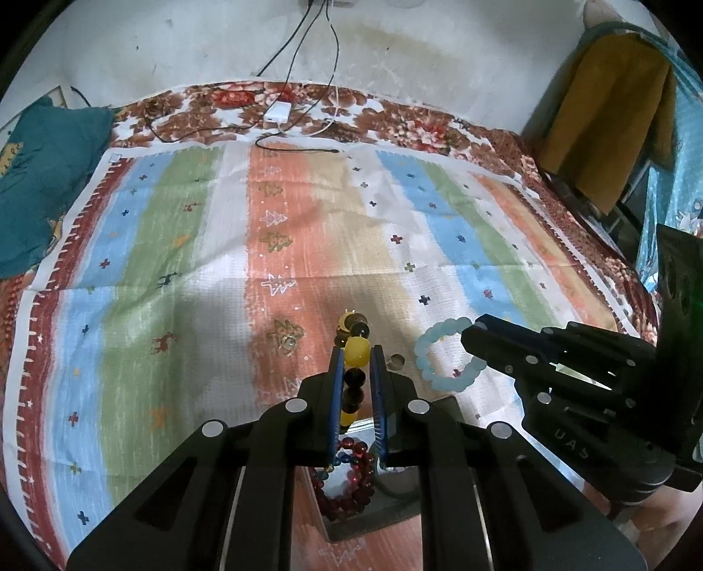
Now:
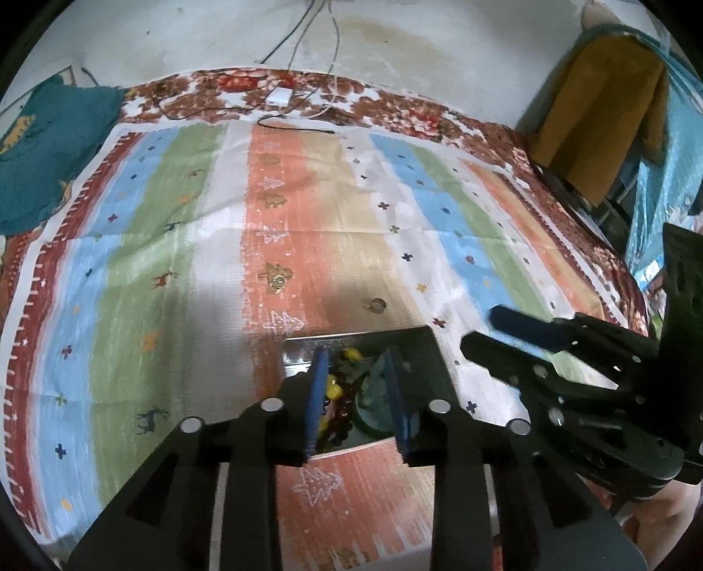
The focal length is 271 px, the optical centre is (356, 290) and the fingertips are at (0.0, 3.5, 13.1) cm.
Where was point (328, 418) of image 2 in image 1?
[350, 483]
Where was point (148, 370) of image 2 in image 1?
[162, 447]
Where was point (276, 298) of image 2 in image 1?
[287, 361]
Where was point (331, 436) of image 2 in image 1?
[353, 504]
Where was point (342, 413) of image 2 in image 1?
[365, 482]
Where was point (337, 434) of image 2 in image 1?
[359, 502]
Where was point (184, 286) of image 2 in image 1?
[187, 352]
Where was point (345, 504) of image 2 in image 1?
[369, 562]
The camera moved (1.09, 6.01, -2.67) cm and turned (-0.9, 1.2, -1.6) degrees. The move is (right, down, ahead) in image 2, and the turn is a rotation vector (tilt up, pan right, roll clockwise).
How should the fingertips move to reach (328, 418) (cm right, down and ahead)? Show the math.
In image 1: (350, 483)
Lens distortion: too large to triangulate
Estimated depth ≈ 22.2 cm
Right of the camera ≈ -2.5 cm
Down from the camera ≈ 11.5 cm
Offset = (right, down, depth) − fingertips = (-2.5, 11.5, 22.2) − (0.0, 3.5, 13.1) = (-2.5, 8.0, 9.1) cm
Is that point where the fingertips would close? no
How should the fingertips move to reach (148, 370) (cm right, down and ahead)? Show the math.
In image 1: (162, 447)
Lens distortion: too large to triangulate
Estimated depth ≈ 19.5 cm
Right of the camera ≈ -20.0 cm
Down from the camera ≈ 7.7 cm
Offset = (right, down, depth) − fingertips = (-20.0, 7.7, 19.5) − (0.0, 3.5, 13.1) = (-20.0, 4.2, 6.4) cm
Is that point where the fingertips would close? no
